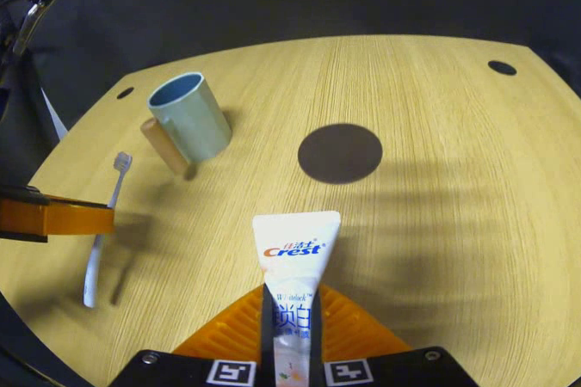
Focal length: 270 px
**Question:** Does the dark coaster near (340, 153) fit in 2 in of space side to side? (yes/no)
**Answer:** No

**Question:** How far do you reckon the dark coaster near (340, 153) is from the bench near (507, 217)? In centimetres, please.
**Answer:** 20.9 cm

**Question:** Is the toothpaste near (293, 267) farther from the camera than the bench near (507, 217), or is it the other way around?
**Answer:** The bench

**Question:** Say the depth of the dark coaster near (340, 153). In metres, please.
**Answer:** 0.319 m

